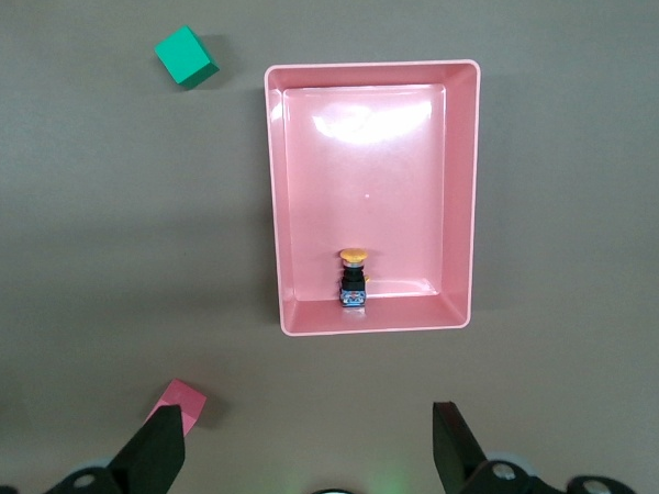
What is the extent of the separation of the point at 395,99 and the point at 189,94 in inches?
10.75

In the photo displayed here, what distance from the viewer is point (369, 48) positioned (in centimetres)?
55.3

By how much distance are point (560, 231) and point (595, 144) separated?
127 mm

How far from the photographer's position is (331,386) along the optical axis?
2.181 ft

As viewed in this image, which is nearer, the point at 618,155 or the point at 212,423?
the point at 618,155

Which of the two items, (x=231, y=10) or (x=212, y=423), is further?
(x=212, y=423)

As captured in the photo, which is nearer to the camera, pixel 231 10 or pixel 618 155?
pixel 231 10

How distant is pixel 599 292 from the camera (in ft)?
2.074

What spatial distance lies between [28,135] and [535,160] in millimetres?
692

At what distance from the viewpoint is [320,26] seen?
1.793 feet

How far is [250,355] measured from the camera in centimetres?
65.1

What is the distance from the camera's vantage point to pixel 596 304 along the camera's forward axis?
63.6 centimetres

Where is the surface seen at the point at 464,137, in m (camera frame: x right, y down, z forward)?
(0.164, -0.133, 0.517)

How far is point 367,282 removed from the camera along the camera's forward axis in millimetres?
627

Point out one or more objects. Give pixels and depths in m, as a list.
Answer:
- tray (361, 187): 0.593 m
- button (354, 276): 0.594 m

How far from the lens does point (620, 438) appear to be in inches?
27.28

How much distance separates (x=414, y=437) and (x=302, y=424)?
185 millimetres

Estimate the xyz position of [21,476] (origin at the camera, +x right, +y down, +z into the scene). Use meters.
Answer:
(-0.507, 0.379, 0.697)
